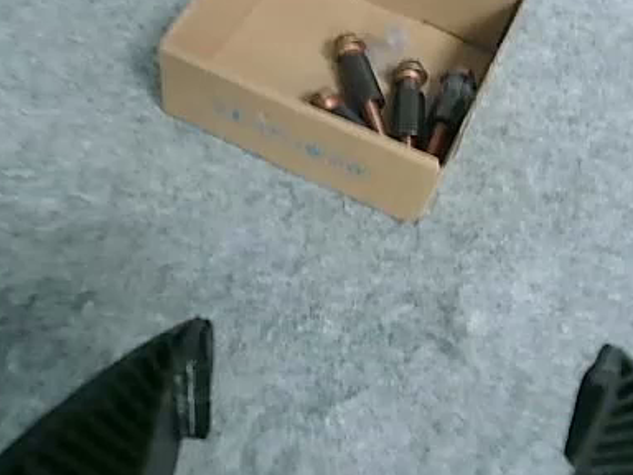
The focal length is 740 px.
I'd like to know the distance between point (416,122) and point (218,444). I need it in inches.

7.4 inches

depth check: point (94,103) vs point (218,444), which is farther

point (94,103)

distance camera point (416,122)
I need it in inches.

15.1 inches

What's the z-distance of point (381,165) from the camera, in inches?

13.8 inches

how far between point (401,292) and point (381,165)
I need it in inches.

2.4 inches

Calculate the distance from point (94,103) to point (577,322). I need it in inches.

10.3 inches

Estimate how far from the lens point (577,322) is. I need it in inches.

13.9 inches

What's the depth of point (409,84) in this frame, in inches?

15.6 inches

